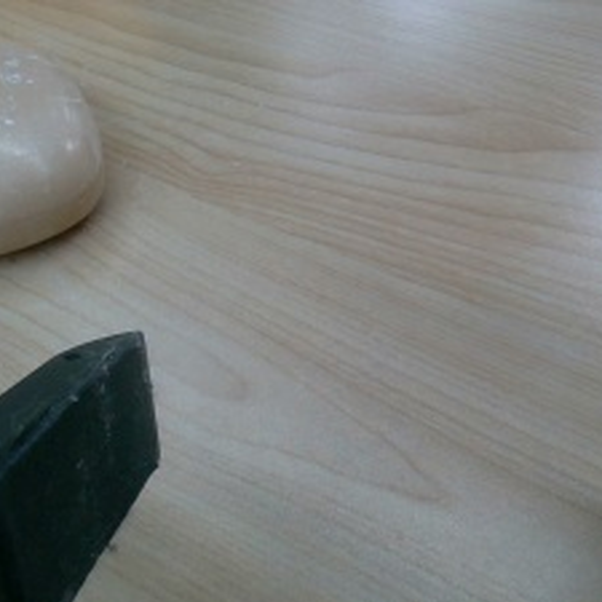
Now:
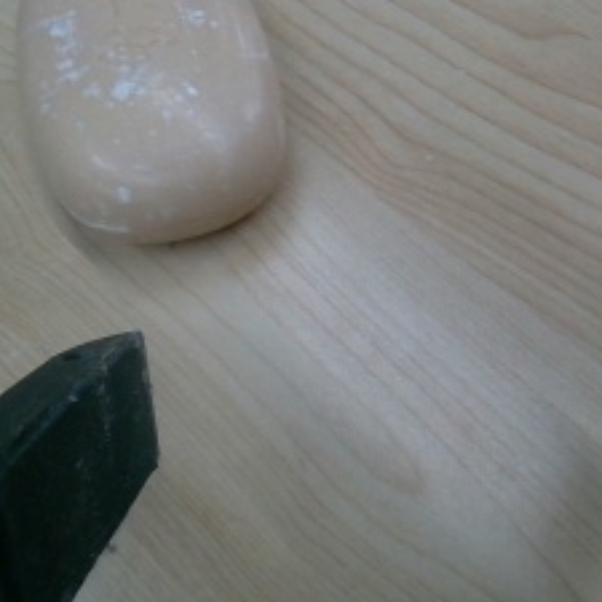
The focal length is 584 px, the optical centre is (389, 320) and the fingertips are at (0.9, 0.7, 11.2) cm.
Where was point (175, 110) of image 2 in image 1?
out of view
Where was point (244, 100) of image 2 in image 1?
[57, 124]
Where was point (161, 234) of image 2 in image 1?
out of view
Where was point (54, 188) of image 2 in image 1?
out of view
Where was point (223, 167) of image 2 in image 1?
[41, 172]
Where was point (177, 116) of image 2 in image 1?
out of view
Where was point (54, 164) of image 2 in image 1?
out of view
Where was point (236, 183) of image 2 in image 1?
[56, 185]
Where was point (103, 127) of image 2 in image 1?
out of view
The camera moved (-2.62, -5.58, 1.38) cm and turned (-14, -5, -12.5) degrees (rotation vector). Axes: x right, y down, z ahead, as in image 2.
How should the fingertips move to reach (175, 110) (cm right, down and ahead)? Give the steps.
In image 1: out of view, so can't triangulate
Depth by eye ≈ 12.1 cm
Right of the camera = (x − centre x) × depth ÷ focal length = (175 − 389) × 12.1 ÷ 584 = -4.4 cm
Down from the camera = (y − centre y) × depth ÷ focal length = (110 − 320) × 12.1 ÷ 584 = -4.4 cm
Offset = (right, down, depth) − fingertips = (-4.4, -4.4, 12.1) − (0.9, 0.7, 11.2) = (-5.3, -5.1, 0.9) cm
If I closed now, would that point be between the fingertips? no
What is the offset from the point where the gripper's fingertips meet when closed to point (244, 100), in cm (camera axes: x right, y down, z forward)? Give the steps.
In image 1: (57, 124)
Lens distortion: small
Corrected for the turn = (57, 124) rotated by (14, 5, 12.5) degrees = (152, -110)
Disparity in y = -110 − 100 = -210 px
Pixels from centre = -110 − 320 = -430 px
Depth = (focal length × move down − pixels from centre × move ahead) ÷ disparity = (584 × (-5.58) − (-430) × 1.38) ÷ (-210) = (-3258.72 − (-593.4)) ÷ (-210) = -2665.32 ÷ (-210) = 12.7 cm
Right of the camera = (x − centre x) × depth ÷ focal length = (244 − 389) × 12.7 ÷ 584 = -3.2 cm
Down from the camera = (y − centre y) × depth ÷ focal length = (100 − 320) × 12.7 ÷ 584 = -4.8 cm
Offset = (right, down, depth) − fingertips = (-3.2, -4.8, 12.7) − (0.9, 0.7, 11.2) = (-4.1, -5.5, 1.5) cm
If I closed now, would that point be between the fingertips? no
